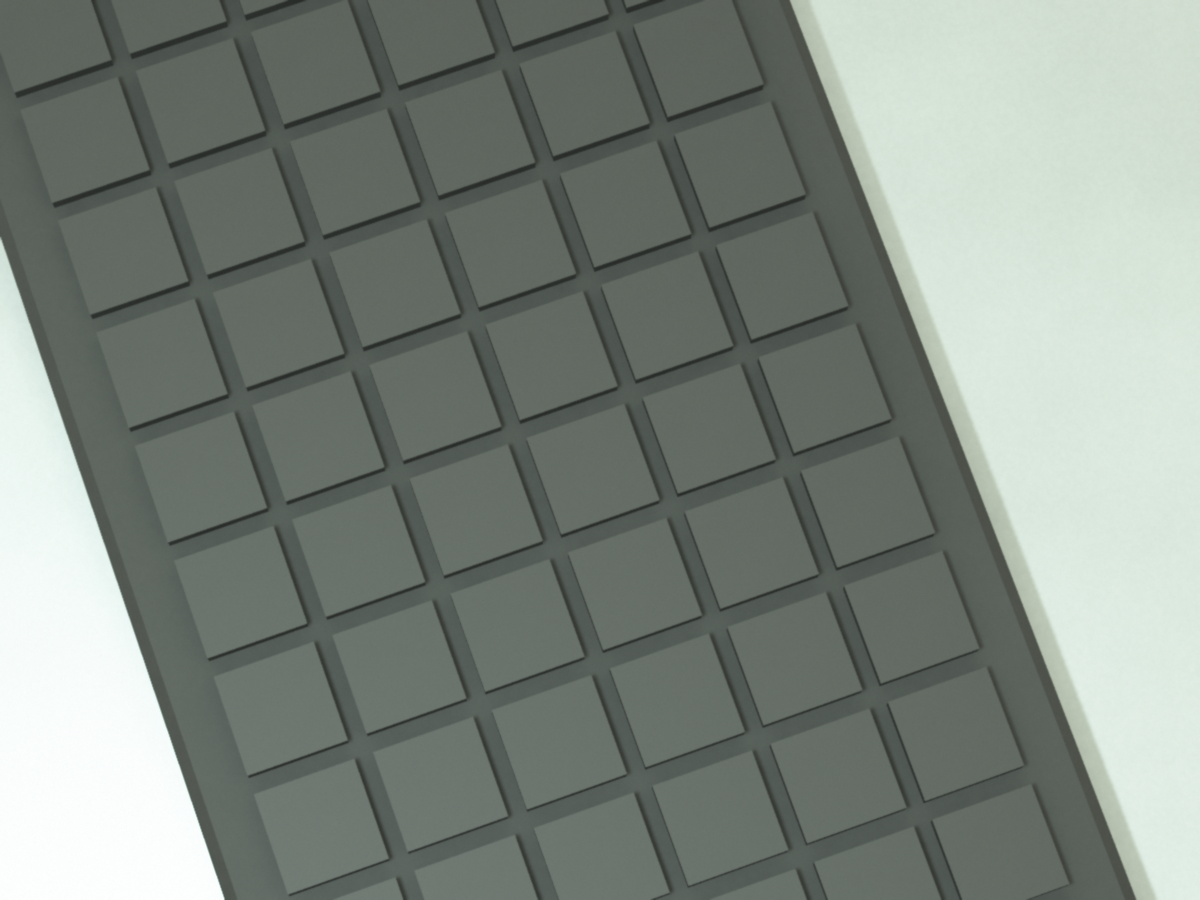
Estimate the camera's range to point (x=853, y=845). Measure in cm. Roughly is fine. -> 59 centimeters
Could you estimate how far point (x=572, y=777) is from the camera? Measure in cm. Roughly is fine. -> 59 centimeters
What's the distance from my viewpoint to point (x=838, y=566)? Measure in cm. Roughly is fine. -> 60 centimeters
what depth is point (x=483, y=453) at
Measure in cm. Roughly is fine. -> 60 centimeters
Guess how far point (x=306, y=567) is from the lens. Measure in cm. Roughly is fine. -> 60 centimeters
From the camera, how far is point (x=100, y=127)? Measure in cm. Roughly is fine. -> 61 centimeters
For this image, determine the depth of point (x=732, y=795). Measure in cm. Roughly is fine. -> 59 centimeters
